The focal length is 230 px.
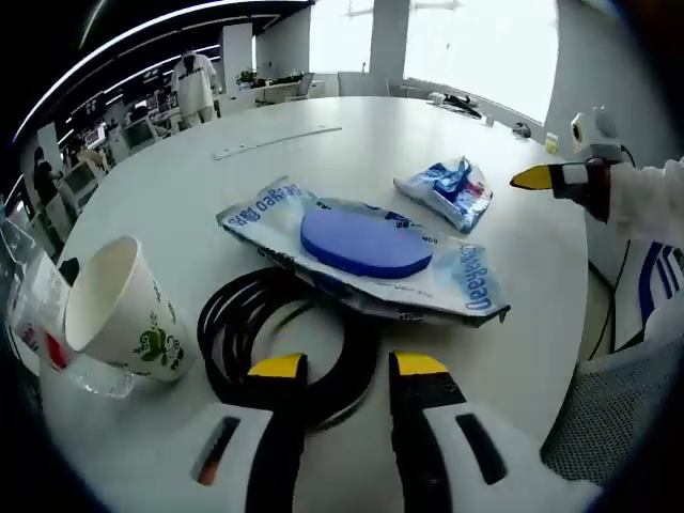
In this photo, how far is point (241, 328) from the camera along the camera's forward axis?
0.130 metres

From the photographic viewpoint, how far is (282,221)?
182 millimetres

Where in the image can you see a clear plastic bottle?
[31, 321]

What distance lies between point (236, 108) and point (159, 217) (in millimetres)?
3158

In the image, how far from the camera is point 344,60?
2.674 meters

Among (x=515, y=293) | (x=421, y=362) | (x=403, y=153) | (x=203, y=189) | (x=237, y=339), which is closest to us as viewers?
(x=421, y=362)

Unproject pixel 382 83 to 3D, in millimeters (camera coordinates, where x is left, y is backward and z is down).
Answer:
(-274, -1402, -1355)

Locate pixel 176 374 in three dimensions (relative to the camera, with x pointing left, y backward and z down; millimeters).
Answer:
(112, -100, 79)

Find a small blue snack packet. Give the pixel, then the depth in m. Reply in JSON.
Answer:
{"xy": [445, 191], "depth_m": 0.230}

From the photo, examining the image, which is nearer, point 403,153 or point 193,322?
point 193,322

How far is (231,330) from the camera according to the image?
0.414 feet

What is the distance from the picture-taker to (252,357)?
0.125m

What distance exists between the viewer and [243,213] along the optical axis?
0.173 meters

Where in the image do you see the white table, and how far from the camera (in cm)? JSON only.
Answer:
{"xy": [193, 204], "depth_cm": 24.4}

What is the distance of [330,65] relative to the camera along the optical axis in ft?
9.642

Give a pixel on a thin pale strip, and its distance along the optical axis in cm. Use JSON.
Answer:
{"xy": [275, 142], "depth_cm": 39.7}

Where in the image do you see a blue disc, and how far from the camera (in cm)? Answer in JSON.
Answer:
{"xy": [364, 241], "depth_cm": 16.5}

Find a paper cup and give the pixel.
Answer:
[111,310]

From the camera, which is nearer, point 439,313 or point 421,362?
point 421,362

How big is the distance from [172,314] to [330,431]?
116 mm

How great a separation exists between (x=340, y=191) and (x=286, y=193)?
0.076 m

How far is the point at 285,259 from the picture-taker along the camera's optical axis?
145 millimetres

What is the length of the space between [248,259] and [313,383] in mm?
120
